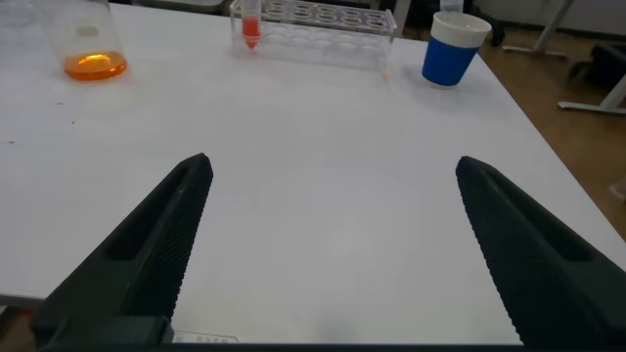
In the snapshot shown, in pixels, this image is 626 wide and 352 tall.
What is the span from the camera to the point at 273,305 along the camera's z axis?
226 millimetres

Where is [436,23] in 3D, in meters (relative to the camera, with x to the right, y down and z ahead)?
(0.176, -0.217, 0.441)

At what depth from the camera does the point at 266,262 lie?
25.0 centimetres

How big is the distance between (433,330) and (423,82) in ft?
1.27

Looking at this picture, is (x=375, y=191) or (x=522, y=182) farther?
(x=522, y=182)

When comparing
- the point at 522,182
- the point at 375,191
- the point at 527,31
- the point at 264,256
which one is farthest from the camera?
the point at 527,31

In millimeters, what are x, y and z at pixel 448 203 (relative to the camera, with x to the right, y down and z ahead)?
(137, 25, 315)

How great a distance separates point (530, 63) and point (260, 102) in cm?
294.7

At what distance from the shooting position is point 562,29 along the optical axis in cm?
324.1

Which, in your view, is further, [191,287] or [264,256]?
[264,256]

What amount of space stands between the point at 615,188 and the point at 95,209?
6.502 ft

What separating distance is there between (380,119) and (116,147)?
1.007 feet

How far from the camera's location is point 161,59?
472mm

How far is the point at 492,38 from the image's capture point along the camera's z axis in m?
2.72

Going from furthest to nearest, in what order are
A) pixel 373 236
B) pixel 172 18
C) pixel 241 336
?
1. pixel 172 18
2. pixel 373 236
3. pixel 241 336

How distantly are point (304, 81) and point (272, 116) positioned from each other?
104mm

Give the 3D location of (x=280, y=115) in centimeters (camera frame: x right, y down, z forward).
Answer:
(-3.8, -7.9, 39.5)

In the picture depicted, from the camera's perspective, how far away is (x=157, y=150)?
330 millimetres

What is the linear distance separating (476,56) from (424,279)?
51.5cm

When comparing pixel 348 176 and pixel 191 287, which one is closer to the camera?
pixel 191 287

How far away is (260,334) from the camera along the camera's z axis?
0.21m

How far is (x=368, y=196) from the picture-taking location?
312mm

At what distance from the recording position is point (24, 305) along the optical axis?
21.7 cm
